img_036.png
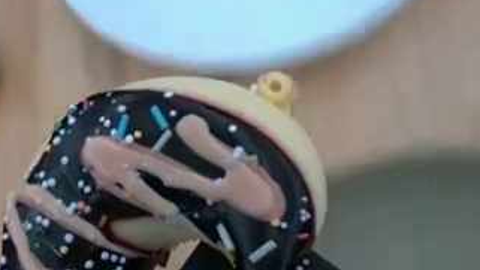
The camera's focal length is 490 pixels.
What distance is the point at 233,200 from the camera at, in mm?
86 mm.
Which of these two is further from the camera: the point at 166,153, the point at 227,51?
The point at 227,51.
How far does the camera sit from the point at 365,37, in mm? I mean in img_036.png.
212 mm.
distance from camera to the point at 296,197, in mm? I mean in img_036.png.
88 mm.
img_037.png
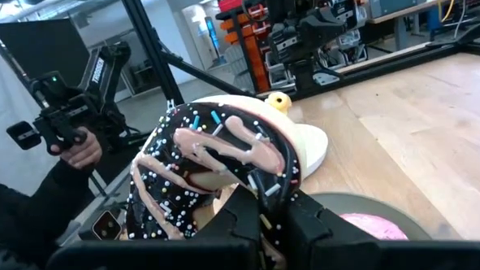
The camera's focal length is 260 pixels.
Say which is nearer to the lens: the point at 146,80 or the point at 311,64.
The point at 311,64.
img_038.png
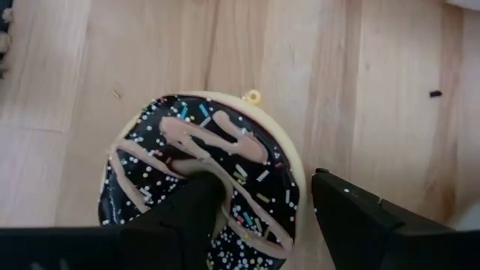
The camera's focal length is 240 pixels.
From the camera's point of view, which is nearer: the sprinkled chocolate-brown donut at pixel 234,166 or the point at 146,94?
The sprinkled chocolate-brown donut at pixel 234,166.
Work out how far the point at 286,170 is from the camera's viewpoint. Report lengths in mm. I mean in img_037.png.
87 mm.
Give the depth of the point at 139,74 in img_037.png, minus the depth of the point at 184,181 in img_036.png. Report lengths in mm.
4257 mm.
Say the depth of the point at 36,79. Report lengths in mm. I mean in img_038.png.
122 mm.
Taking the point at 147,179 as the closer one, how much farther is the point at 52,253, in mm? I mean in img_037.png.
634 mm.
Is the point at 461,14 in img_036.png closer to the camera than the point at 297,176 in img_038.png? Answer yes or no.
No.
